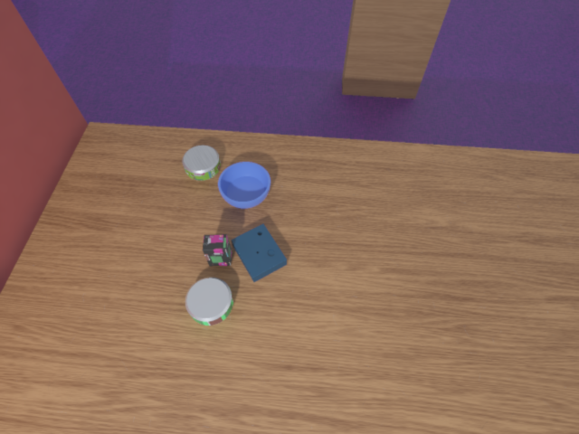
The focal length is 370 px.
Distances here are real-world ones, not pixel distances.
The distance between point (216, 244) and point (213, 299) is 10cm.
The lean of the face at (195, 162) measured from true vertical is 90 deg.
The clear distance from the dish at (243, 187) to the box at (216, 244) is 9cm.
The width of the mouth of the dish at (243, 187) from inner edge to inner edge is 11cm.
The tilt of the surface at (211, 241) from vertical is 90 deg.
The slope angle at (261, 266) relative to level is 1 deg.
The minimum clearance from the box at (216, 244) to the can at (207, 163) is 19cm.
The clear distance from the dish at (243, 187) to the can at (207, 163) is 3cm.
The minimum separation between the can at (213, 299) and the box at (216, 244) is 4cm.
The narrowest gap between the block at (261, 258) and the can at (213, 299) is 5cm.
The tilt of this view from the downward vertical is 32 deg.
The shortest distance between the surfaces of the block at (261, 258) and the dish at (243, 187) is 5cm.
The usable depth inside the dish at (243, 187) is 3cm.
